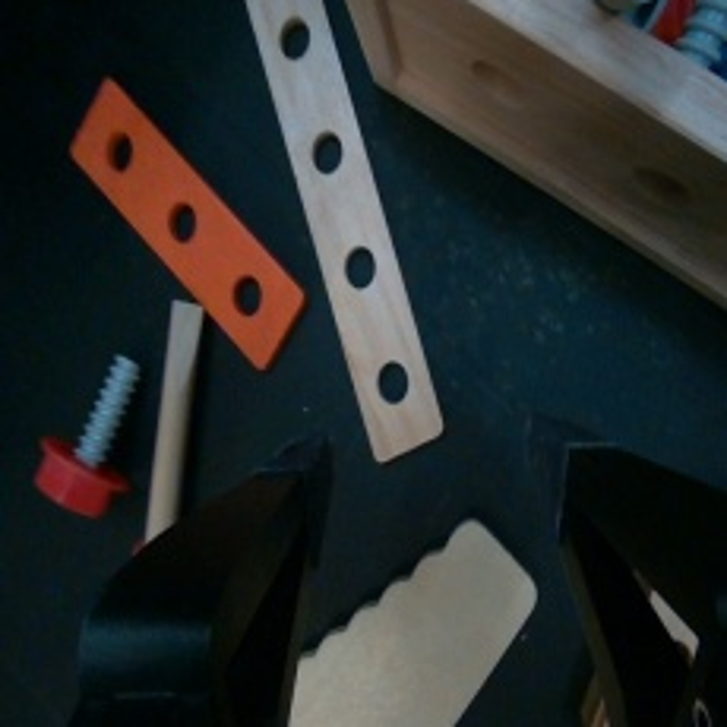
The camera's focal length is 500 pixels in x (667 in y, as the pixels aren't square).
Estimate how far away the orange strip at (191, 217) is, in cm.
19.0
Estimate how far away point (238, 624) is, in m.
0.079
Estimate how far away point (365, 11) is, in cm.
14.5
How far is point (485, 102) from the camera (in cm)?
15.9
